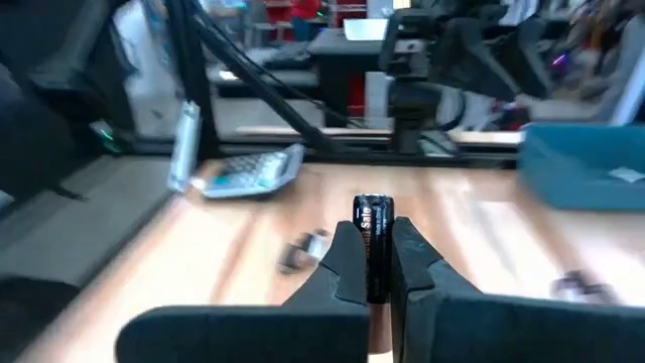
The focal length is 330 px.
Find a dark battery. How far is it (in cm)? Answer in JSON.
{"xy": [373, 216], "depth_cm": 10.0}
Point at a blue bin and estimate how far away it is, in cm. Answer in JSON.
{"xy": [574, 150], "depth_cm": 52.9}
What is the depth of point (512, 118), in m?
2.260
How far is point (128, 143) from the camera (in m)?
0.622
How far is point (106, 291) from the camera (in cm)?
33.0
